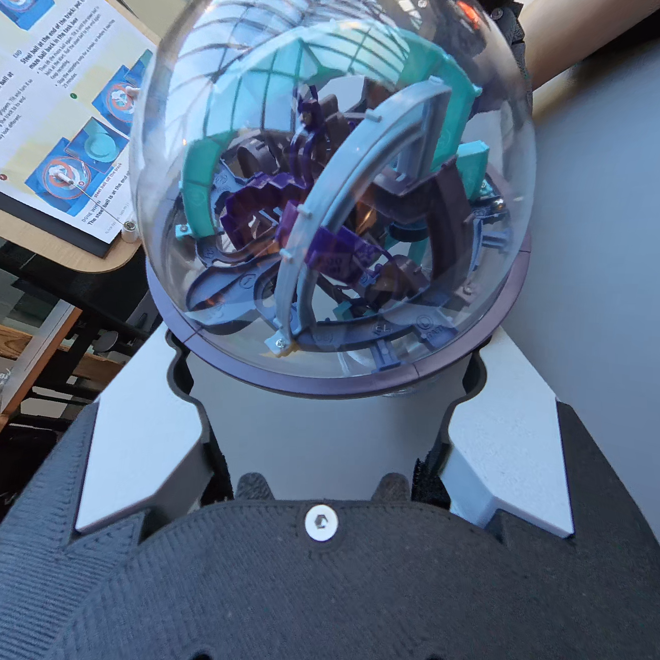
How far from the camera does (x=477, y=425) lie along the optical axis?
2.82 inches

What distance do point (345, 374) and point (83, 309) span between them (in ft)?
4.105

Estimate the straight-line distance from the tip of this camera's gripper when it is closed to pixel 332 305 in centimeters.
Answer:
6.6

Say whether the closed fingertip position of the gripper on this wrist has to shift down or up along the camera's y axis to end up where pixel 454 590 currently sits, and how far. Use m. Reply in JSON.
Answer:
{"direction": "down", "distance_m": 0.054}

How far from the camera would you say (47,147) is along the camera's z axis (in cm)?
32.6

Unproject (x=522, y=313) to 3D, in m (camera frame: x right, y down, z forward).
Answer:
(0.120, -0.010, 0.173)

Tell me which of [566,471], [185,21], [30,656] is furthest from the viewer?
[185,21]

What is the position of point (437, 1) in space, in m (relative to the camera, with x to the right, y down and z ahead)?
(0.029, -0.090, 0.076)

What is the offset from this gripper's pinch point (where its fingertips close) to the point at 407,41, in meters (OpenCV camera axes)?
(0.021, -0.061, -0.080)

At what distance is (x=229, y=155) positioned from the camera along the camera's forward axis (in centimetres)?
7.9

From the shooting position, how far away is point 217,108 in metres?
0.074

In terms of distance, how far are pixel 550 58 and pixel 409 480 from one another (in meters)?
0.329

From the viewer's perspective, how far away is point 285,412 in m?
0.251

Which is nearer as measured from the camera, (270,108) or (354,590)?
(354,590)

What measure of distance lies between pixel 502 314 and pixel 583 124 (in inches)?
8.58

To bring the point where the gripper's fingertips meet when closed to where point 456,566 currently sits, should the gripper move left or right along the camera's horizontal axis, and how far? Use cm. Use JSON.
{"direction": "right", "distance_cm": 2.1}

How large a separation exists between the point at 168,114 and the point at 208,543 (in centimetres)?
10.8

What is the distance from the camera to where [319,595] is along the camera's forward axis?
0.042 m

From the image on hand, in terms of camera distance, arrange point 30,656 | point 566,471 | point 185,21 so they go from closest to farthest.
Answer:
point 30,656, point 566,471, point 185,21

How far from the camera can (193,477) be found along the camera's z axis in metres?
0.067

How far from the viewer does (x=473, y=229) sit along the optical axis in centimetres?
9.5

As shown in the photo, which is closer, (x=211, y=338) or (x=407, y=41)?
(x=407, y=41)

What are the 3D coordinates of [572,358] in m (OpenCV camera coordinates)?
(0.130, 0.015, 0.149)

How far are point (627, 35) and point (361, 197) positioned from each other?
316 millimetres

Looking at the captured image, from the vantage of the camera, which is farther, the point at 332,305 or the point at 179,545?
the point at 332,305

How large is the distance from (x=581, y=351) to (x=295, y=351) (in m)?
0.156

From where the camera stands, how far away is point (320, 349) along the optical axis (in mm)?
92
